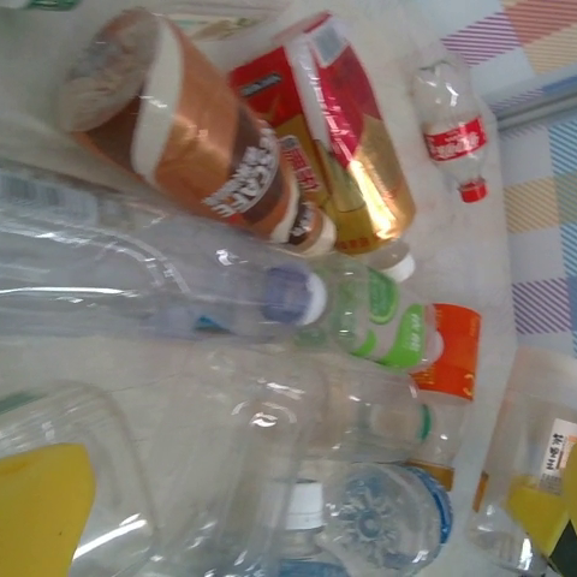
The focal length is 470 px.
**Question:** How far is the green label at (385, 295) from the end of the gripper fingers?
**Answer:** 20.4 centimetres

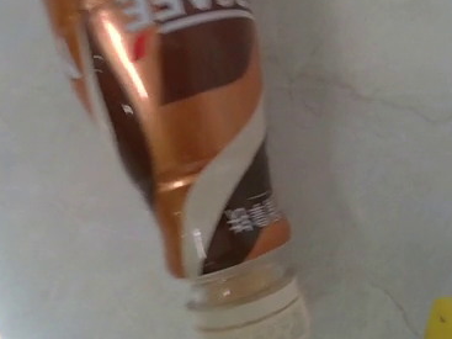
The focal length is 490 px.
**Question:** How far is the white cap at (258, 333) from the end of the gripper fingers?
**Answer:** 3.6 centimetres

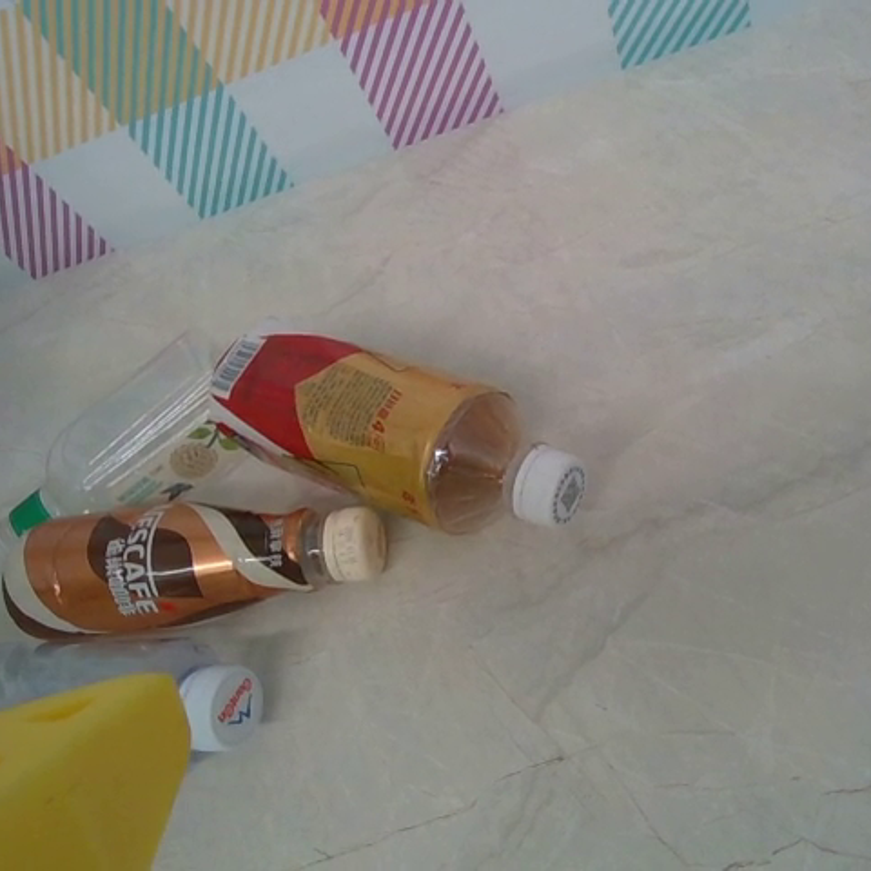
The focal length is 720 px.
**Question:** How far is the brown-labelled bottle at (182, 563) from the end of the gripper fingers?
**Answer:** 25.4 centimetres

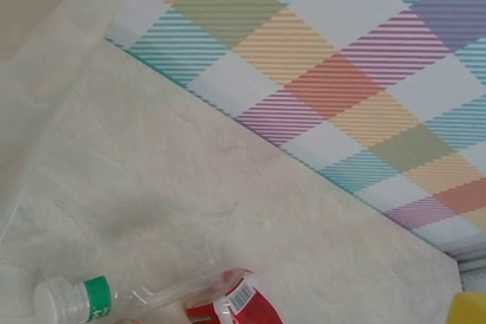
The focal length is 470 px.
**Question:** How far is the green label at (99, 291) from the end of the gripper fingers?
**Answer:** 29.1 centimetres

